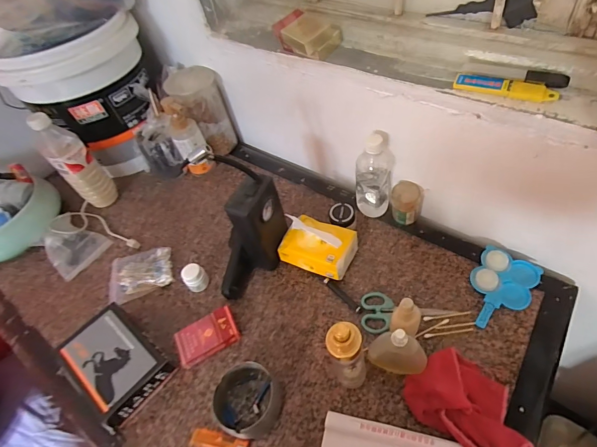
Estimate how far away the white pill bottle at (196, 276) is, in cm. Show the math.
Endpoints: (185, 265), (204, 290)
Actual size ≈ 5.5 cm
Size in pixels = sqrt((204 - 185)^2 + (290 - 265)^2) = 31 px
Focal length ≈ 370 px
Depth = focal length * actual size / size in pixels = 370 * 5.5 / 31 = 65.6 cm
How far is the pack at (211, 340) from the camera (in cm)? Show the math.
Endpoints: (178, 353), (235, 321)
Actual size ≈ 10.5 cm
Size in pixels = sqrt((235 - 178)^2 + (353 - 321)^2) = 65 px
Depth = focal length * actual size / size in pixels = 370 * 10.5 / 65 = 59.8 cm
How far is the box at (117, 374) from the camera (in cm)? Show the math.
Endpoints: (79, 329), (146, 400)
Actual size ≈ 15.0 cm
Size in pixels = sqrt((146 - 79)^2 + (400 - 329)^2) = 98 px
Depth = focal length * actual size / size in pixels = 370 * 15.0 / 98 = 56.6 cm
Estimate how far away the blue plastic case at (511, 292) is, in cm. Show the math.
Endpoints: (510, 256), (478, 328)
Actual size ≈ 12.8 cm
Size in pixels = sqrt((510 - 478)^2 + (328 - 256)^2) = 79 px
Depth = focal length * actual size / size in pixels = 370 * 12.8 / 79 = 59.9 cm
